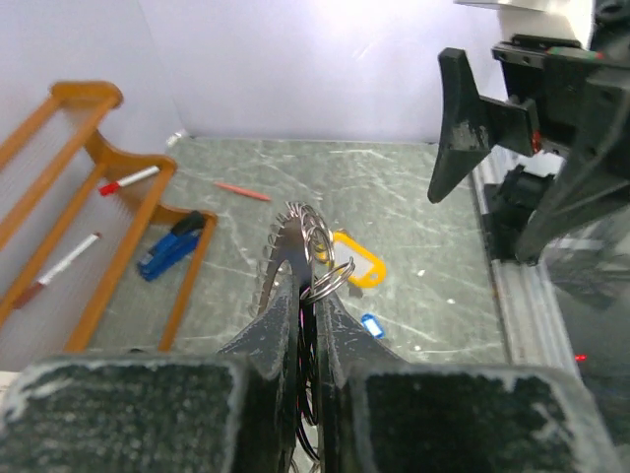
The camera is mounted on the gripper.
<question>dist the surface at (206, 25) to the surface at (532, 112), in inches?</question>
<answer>Best guess: 29.8 in.</answer>
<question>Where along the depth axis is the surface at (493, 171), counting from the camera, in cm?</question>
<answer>It's 84.6 cm away.</answer>
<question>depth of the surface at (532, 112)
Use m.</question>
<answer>Somewhere near 0.265 m.</answer>
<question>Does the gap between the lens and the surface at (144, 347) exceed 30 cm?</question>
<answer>Yes.</answer>
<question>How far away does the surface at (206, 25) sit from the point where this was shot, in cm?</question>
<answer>80.9 cm or so.</answer>
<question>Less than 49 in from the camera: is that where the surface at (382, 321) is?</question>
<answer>Yes.</answer>
